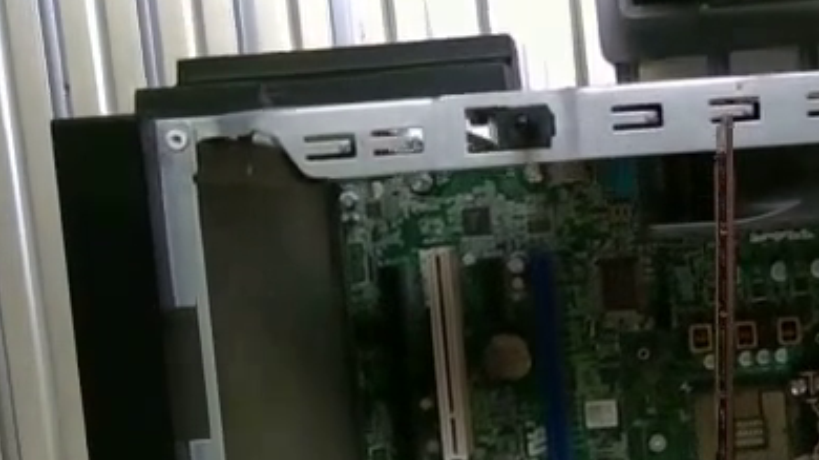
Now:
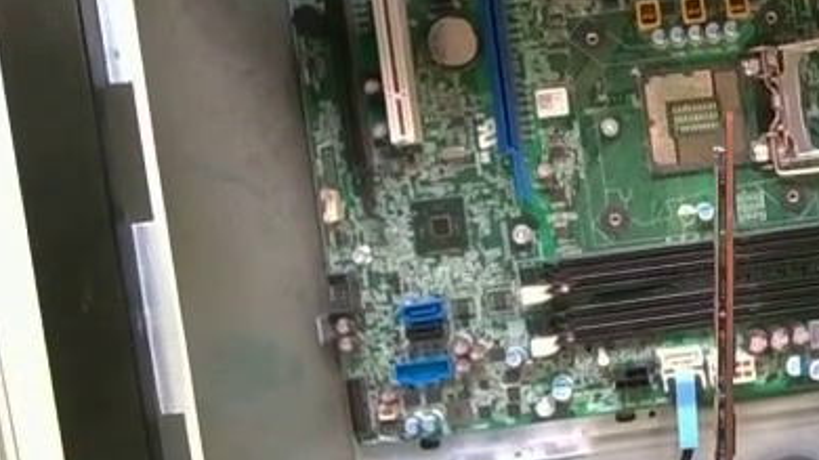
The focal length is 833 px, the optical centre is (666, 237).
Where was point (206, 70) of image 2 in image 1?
[275, 445]
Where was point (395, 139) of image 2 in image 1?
[448, 458]
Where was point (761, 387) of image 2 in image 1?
out of view
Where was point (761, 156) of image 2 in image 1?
out of view
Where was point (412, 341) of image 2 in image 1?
out of view
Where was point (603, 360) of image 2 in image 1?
out of view
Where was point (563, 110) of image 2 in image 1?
[612, 421]
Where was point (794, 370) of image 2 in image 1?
out of view
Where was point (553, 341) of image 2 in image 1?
out of view
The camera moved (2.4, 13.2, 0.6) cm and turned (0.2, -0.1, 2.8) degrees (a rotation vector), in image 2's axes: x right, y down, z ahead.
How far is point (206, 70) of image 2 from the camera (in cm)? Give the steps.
Match in image 1: (275, 445)
Lens distortion: small
Without the rotation = (275, 445) rotated by (-0.2, 0.1, -2.8) degrees = (287, 467)
Parallax in y = 467 - 70 = 397 px
Pixels from centre = 467 - 237 = 230 px
Depth = (focal length × move down - pixels from centre × move ahead) / parallax = (833 × 13.2 - 230 × 0.6) / 397 = (10995.6 - 138) / 397 = 10857.6 / 397 = 27.3 cm
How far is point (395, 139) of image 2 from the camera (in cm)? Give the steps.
Match in image 1: (448, 458)
Lens distortion: small
Without the rotation = (448, 458) rotated by (-0.2, 0.1, -2.8) degrees = (460, 471)
Parallax in y = 471 - 139 = 332 px
Pixels from centre = 471 - 237 = 234 px
Depth = (focal length × move down - pixels from centre × move ahead) / parallax = (833 × 13.2 - 234 × 0.6) / 332 = (10995.6 - 140.4) / 332 = 10855.2 / 332 = 32.7 cm
